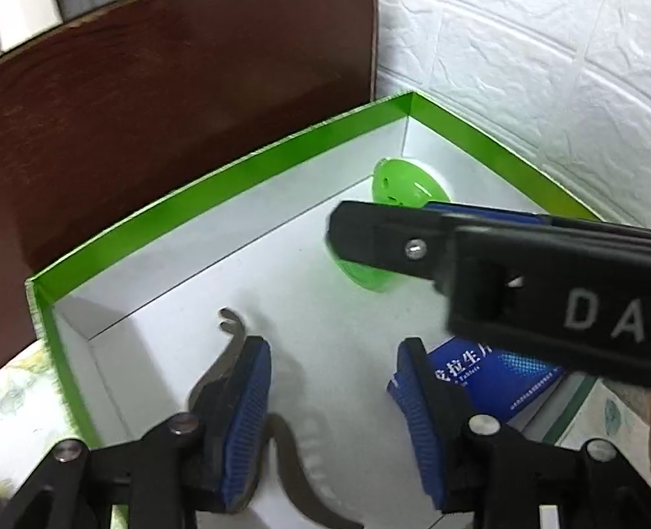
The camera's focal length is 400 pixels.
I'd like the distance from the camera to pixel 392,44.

260 mm.

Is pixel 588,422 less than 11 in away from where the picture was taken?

Yes.

